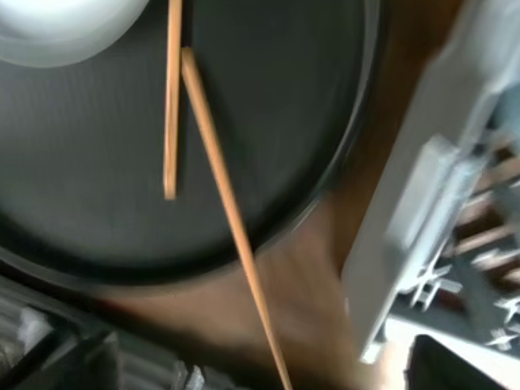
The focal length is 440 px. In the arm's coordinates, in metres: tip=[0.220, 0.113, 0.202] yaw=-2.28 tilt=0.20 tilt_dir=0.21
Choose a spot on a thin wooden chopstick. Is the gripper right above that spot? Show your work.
Thin wooden chopstick: pixel (188, 59)
Going straight down, the gripper lands at: (312, 150)
Gap right in the image ≈ -0.083 m
Gap up in the image ≈ 0.058 m
Image right, in the arm's axes = (cos(yaw), sin(yaw)) = (cos(-2.28), sin(-2.28)) = (-0.651, -0.759)
Image up, in the arm's axes = (-sin(yaw), cos(yaw)) = (0.759, -0.651)
Move = gap right × image right + gap up × image up = -0.083 × (-0.651, -0.759) + 0.058 × (0.759, -0.651) = (0.098, 0.025) m
New position = tip + move = (0.220, 0.113) + (0.098, 0.025) = (0.318, 0.138) m
Distance to move = √(0.098² + 0.025²) = 0.101 m
Lined up (within 0.02 m)? 0.101 ≥ 0.02, so no
